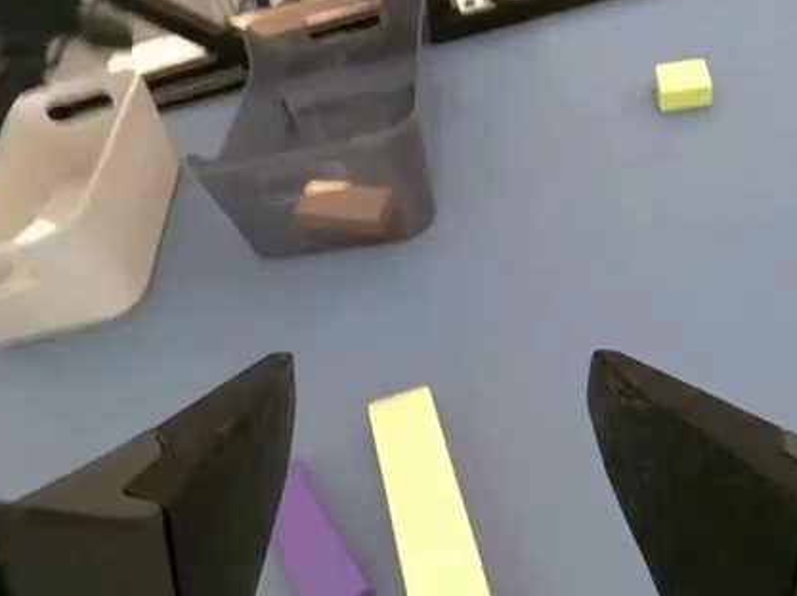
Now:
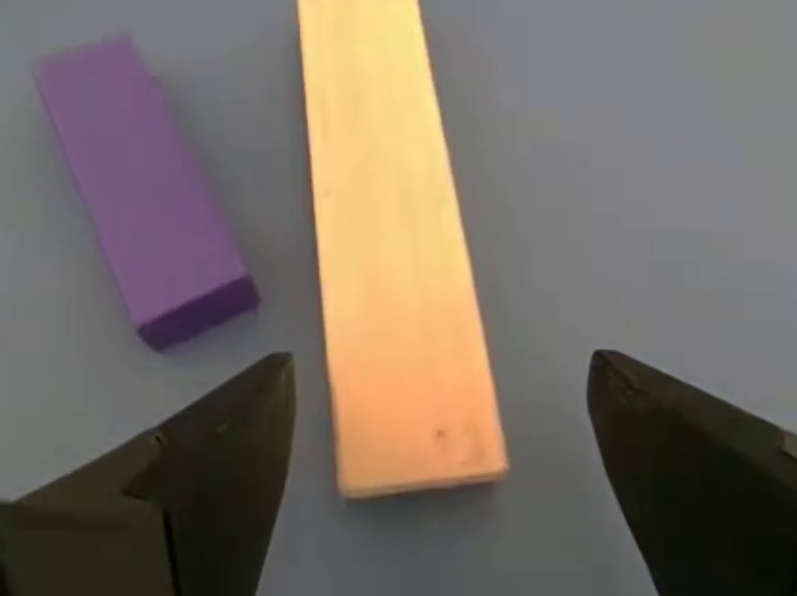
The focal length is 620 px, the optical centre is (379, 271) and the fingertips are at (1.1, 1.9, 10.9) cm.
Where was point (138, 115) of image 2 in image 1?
[301, 497]
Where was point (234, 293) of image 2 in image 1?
out of view
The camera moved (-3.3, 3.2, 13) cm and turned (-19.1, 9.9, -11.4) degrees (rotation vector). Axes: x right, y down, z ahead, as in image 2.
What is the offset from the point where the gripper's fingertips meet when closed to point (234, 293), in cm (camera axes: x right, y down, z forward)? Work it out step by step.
Same point in image 1: out of view, so can't triangulate
Depth by eye ≈ 12.4 cm
Right of the camera = (x - centre x) × depth / focal length = (234 - 379) × 12.4 / 620 = -2.9 cm
Down from the camera = (y - centre y) × depth / focal length = (293 - 271) × 12.4 / 620 = 0.4 cm
Offset = (right, down, depth) - fingertips = (-2.9, 0.4, 12.4) - (1.1, 1.9, 10.9) = (-4.0, -1.5, 1.5) cm
Would closing now pinch that exact spot? no
